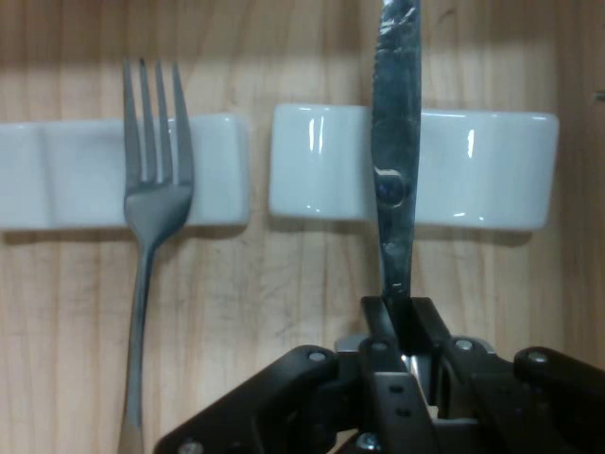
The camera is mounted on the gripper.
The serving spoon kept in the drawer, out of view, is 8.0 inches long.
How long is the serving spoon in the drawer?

The serving spoon in the drawer is 8.0 inches long.

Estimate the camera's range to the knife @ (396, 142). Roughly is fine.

approximately 18 cm

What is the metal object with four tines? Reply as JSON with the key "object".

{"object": "fork"}

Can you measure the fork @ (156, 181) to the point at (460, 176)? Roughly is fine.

approximately 12 cm

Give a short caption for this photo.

Robot gripper with tableware on wood

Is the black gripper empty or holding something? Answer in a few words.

Holding something

